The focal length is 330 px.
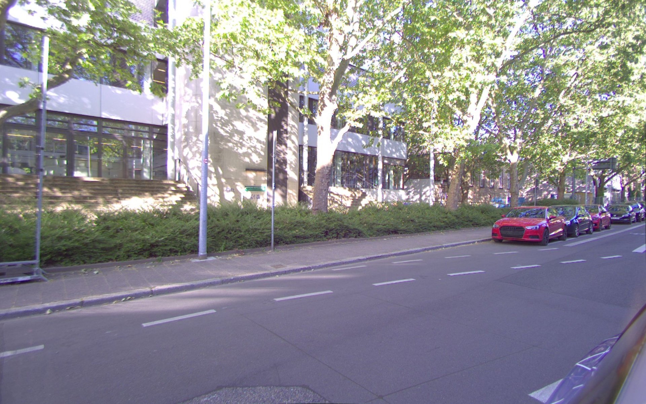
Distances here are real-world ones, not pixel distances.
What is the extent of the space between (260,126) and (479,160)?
119 feet

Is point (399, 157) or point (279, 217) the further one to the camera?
point (399, 157)

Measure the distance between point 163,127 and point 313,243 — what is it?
14.2 meters

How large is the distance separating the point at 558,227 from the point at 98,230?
15156mm

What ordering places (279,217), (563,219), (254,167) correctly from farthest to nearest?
1. (254,167)
2. (563,219)
3. (279,217)

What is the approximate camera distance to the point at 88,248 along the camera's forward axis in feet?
22.3

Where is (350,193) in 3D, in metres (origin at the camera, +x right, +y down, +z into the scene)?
(2.16, -0.32, 22.46)

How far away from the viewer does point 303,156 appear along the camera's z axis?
70.4 ft

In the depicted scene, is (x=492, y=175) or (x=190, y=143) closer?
(x=190, y=143)

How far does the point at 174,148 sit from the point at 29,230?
1034cm

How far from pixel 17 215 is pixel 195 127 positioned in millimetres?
10179

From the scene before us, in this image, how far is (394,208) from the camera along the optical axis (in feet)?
50.5

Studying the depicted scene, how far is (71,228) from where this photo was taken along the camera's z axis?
6922 millimetres

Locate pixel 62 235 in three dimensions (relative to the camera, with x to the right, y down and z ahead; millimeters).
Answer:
(-5128, 709, 6681)

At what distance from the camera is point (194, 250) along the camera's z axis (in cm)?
819

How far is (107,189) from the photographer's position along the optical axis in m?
13.5

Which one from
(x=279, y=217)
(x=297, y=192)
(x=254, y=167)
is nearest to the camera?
(x=279, y=217)

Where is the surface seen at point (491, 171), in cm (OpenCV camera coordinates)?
(2756, -416, 5339)

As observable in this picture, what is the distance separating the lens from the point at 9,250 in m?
6.00

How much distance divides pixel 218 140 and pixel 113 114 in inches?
249

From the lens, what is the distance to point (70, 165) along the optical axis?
1702 cm

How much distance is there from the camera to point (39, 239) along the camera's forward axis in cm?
588
